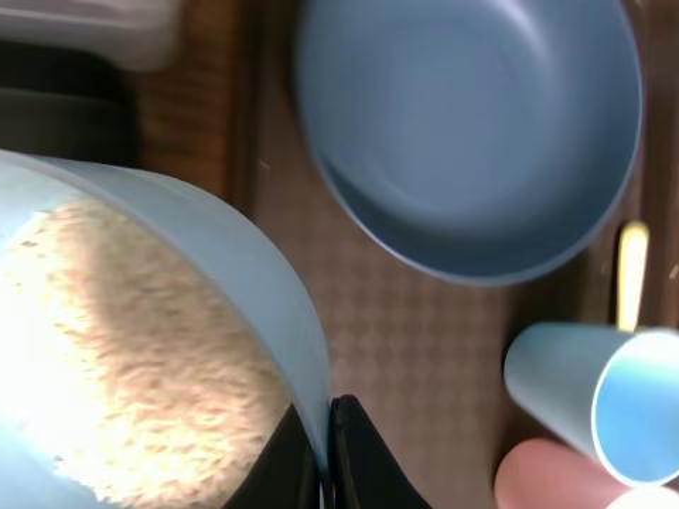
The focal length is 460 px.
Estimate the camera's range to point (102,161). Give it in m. About 0.231 metres.
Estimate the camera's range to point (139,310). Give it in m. About 0.131 metres.
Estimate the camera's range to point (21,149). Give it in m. About 0.220 metres.
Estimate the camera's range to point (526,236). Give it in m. About 0.277 metres.
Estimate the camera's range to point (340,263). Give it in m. About 0.270 metres.
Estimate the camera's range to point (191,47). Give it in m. About 0.244 metres.
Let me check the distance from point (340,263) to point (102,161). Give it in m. About 0.139 metres.
